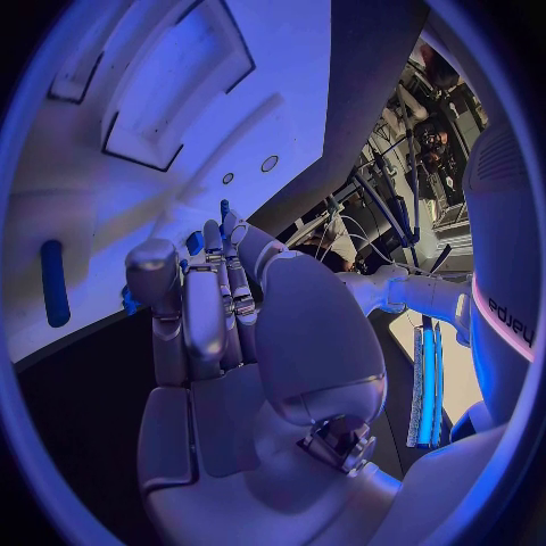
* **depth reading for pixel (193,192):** 12.3 cm.
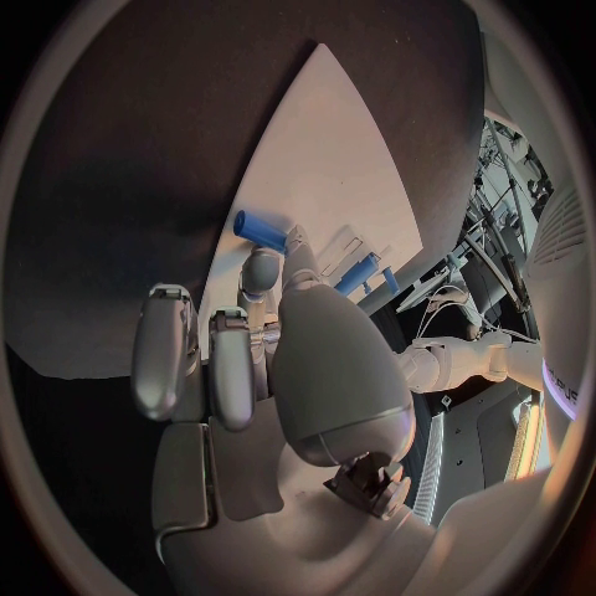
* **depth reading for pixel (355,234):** 15.5 cm.
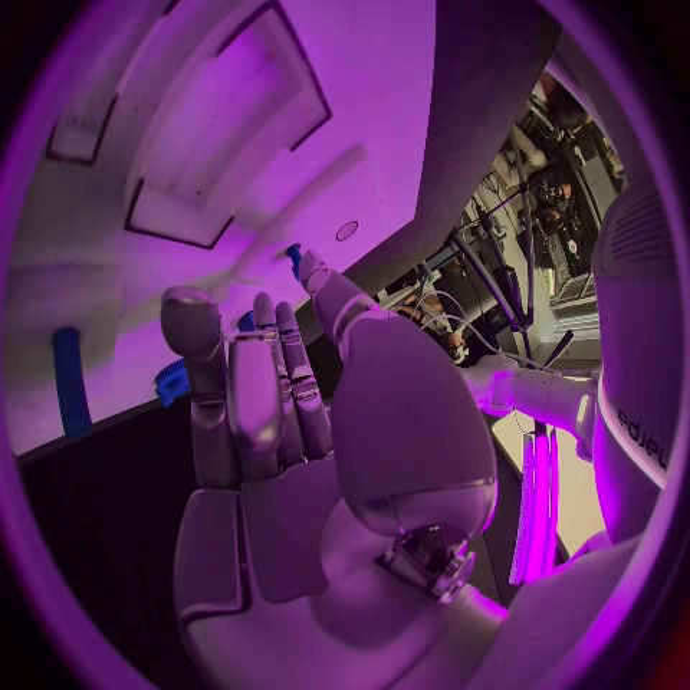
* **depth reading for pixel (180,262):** 8.1 cm.
